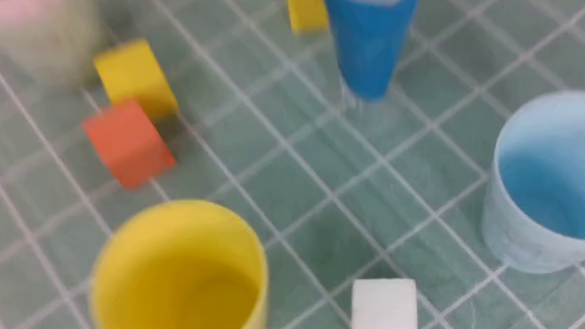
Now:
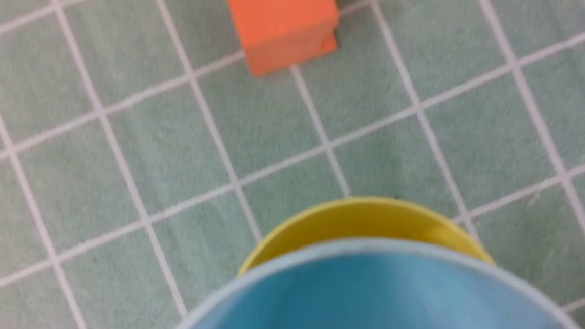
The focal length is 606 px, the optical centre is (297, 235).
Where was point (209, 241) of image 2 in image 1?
hidden
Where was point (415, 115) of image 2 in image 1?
[232, 185]
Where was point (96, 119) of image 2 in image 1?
[30, 244]
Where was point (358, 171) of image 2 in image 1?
hidden
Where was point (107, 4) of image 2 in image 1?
[27, 173]
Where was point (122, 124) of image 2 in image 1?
[45, 242]
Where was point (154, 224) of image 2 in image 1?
[75, 296]
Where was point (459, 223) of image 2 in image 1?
[276, 241]
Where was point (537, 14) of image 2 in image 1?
[292, 112]
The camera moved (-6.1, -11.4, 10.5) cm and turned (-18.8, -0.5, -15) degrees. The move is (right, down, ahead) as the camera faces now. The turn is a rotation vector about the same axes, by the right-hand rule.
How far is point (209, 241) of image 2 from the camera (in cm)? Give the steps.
In image 1: hidden, so can't triangulate
Depth ≈ 25.2 cm
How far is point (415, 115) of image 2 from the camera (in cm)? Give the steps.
In image 1: (232, 185)
Lens distortion: small
Without the rotation = (232, 185) rotated by (18.8, 0.5, 15) degrees = (276, -43)
Shift in y = -43 - 115 = -158 px
Pixels from centre = -43 - 235 = -278 px
Depth = (focal length · move down - pixels from centre · move ahead) / shift = (606 · (-11.4) - (-278) · 10.5) / (-158) = (-6908.4 - (-2919)) / (-158) = -3989.4 / (-158) = 25.2 cm
